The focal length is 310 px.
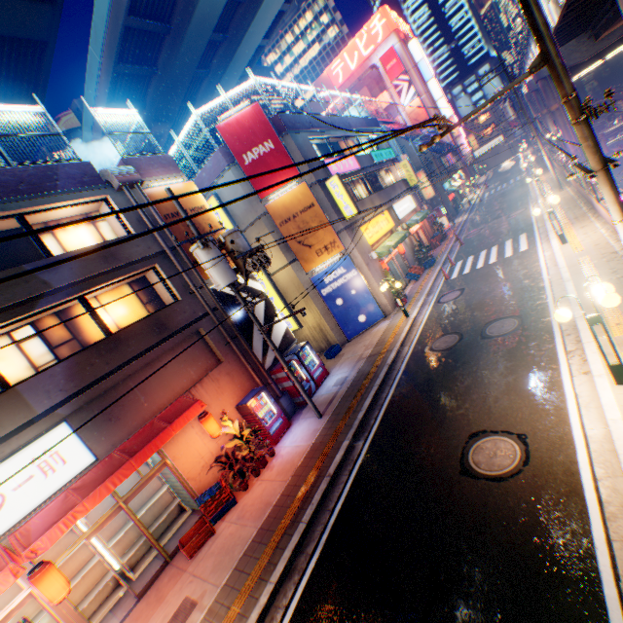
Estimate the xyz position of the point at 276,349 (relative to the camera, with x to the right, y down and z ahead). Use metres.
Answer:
(-1.30, 1.44, 11.68)

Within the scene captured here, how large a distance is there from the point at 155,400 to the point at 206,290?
15.2 ft

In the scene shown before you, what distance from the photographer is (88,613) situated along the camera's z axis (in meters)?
9.10

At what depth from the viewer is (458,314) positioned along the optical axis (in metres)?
14.0

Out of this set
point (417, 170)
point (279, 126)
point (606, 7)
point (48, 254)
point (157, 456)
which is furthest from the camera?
point (417, 170)

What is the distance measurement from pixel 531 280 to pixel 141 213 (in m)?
15.9

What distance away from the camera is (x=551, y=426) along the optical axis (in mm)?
6609

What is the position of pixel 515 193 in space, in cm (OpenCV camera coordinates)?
(2047, -1187, 3127)

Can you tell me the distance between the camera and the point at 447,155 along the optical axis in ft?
164

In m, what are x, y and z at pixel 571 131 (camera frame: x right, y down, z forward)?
(25.56, -17.63, 30.58)

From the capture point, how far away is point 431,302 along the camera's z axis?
17234 millimetres

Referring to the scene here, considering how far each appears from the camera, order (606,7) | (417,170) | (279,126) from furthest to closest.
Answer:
1. (417,170)
2. (606,7)
3. (279,126)

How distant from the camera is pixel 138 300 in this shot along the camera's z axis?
1218cm

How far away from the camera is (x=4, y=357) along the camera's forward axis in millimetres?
9000

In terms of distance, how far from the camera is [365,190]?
23422 millimetres

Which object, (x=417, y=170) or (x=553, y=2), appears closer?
(x=553, y=2)

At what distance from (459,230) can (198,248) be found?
89.7 feet

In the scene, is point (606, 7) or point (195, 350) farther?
point (606, 7)

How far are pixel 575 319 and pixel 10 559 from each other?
15046 mm

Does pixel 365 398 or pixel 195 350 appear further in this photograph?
pixel 195 350

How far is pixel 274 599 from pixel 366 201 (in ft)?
67.7

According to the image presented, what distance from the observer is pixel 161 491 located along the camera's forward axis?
11.1 metres

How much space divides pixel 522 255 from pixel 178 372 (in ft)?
55.9
